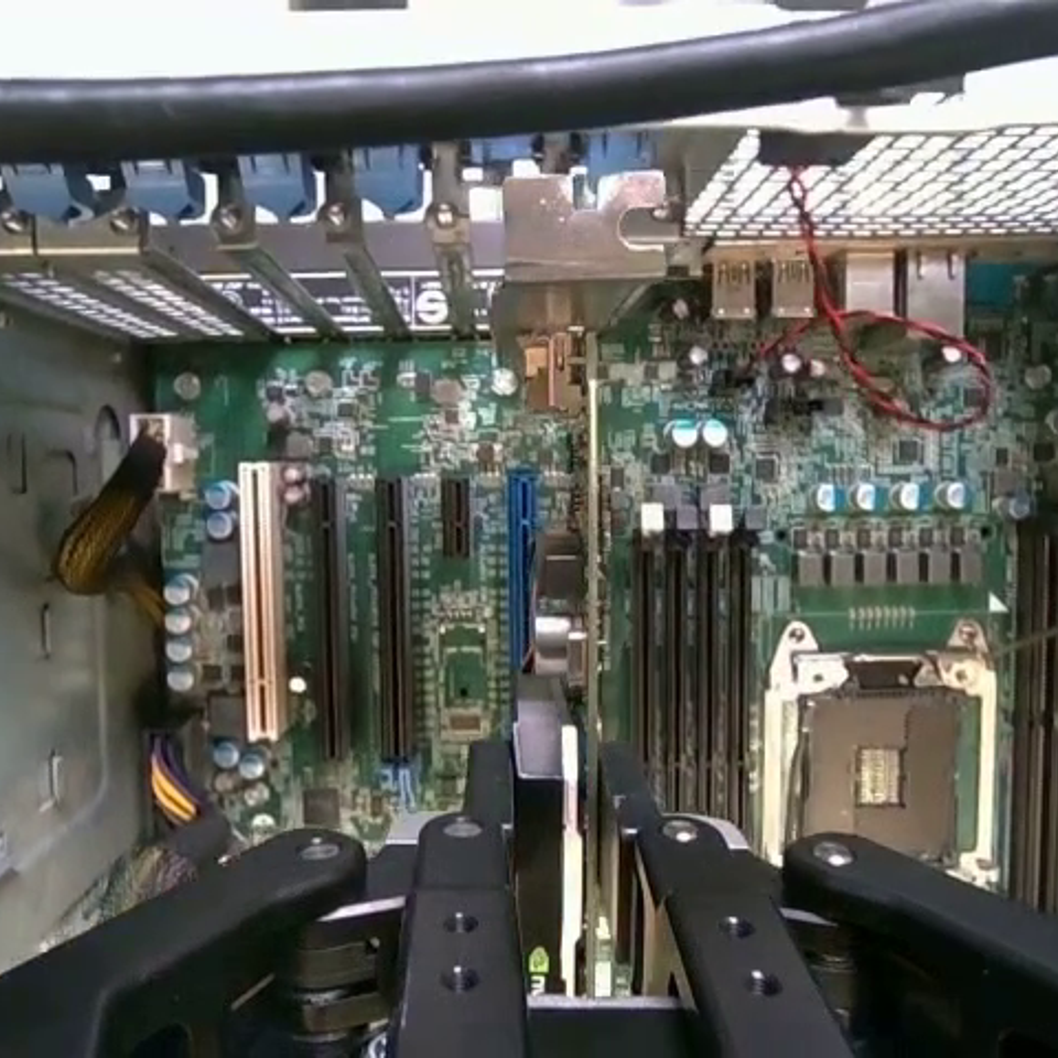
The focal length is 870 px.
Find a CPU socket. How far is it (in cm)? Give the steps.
Position in the image: (878, 770)
Edges: (761, 753), (995, 753)
Apparent size = 995 − 761 = 234 px
Actual size ≈ 7.7 cm
Depth = focal length × actual size / apparent size = 870 × 7.7 / 234 = 28.6 cm
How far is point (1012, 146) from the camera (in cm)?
17.0
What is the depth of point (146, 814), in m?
0.277
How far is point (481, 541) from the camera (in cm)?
27.6
